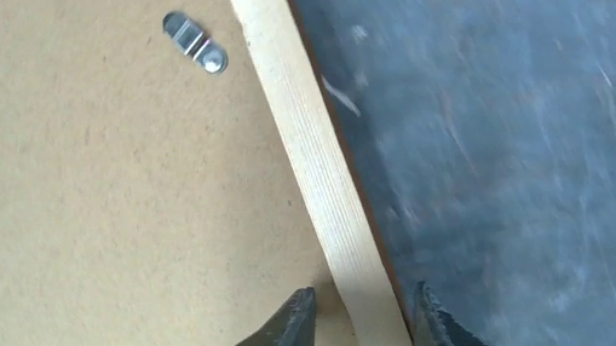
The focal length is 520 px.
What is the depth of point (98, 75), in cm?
15.8
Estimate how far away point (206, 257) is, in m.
0.161
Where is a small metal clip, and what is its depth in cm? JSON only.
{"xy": [184, 32], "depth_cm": 15.6}
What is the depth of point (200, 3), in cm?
15.6
